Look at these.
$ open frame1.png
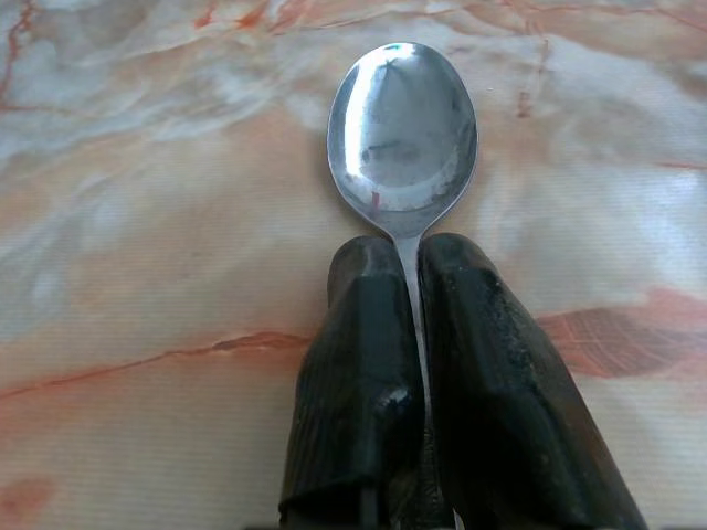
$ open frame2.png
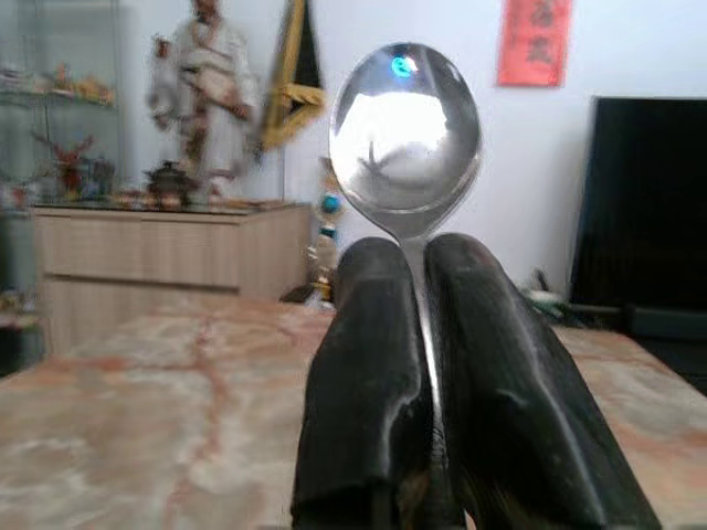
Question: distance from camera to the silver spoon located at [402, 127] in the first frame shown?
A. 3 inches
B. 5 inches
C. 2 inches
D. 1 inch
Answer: B. 5 inches

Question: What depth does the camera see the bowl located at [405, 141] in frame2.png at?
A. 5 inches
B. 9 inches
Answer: A. 5 inches

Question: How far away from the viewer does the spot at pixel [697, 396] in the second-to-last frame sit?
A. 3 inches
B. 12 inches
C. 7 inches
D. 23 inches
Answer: A. 3 inches

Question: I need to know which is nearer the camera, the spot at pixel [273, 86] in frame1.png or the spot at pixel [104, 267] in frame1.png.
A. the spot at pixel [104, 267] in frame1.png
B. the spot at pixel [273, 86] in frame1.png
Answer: A. the spot at pixel [104, 267] in frame1.png

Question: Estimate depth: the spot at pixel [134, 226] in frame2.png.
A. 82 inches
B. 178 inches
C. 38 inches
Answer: C. 38 inches

